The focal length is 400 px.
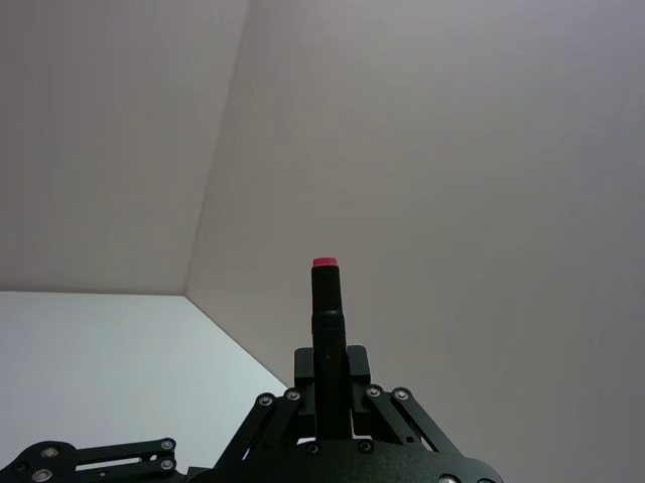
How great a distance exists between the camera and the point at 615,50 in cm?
31.5

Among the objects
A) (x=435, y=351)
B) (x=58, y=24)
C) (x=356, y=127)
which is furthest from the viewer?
(x=58, y=24)

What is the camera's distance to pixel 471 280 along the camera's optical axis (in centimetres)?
38.4

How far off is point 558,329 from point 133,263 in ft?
2.238

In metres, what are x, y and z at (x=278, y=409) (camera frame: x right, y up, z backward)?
(-0.014, -0.057, -0.136)

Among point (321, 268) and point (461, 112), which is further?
point (461, 112)

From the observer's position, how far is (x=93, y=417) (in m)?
0.402

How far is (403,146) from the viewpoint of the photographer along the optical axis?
0.456 metres

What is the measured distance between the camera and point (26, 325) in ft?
1.774

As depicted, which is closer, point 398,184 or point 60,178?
point 398,184

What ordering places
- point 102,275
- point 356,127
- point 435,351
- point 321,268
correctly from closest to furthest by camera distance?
point 321,268 < point 435,351 < point 356,127 < point 102,275

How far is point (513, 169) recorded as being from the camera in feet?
1.194

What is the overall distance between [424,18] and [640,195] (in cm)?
29.6

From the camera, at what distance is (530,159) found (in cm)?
35.4

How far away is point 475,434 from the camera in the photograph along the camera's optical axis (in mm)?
367

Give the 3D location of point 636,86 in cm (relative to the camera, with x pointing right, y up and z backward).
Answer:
(24.3, 12.0, -30.2)

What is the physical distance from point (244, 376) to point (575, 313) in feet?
1.326

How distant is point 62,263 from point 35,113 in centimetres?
24.1

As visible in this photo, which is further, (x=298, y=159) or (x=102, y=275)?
(x=102, y=275)

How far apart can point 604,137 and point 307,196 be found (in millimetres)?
352

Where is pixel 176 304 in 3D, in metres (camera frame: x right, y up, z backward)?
(-0.265, -0.116, -0.733)

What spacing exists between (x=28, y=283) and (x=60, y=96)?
0.994ft

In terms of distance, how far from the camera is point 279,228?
60.7cm
